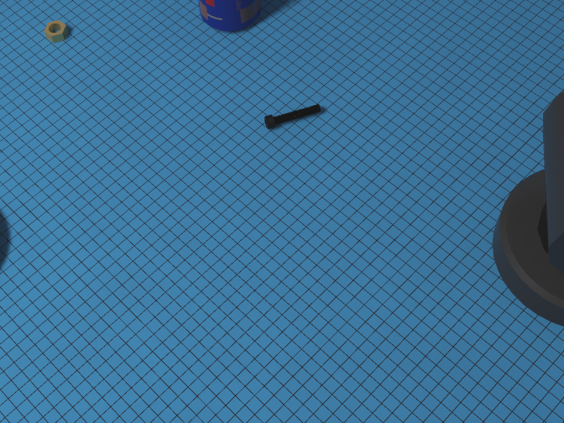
1. Given 140 cm, is the spot at pixel (220, 110) nearer the camera than that? True or false?
true
2. Estimate depth: the bolt seen at (290, 116). Reply in plain English.
About 72.2 cm.
3. From where this photo was taken, how far away is the nut seen at (54, 28)? Reply in plain English.
Around 79.0 cm.
4. Which is nearer in depth, the spot at pixel (39, 37) or the spot at pixel (526, 186)? Reply in plain English.
Pretty sure it's the spot at pixel (526, 186).
5. need distance the bolt seen at (290, 116) to the nut seen at (54, 28)
Reply in plain English.
Roughly 26.3 cm in a straight line.
6. What depth would a depth sensor at the camera report for the spot at pixel (536, 131)? Reply in plain English.
Close to 71.9 cm.
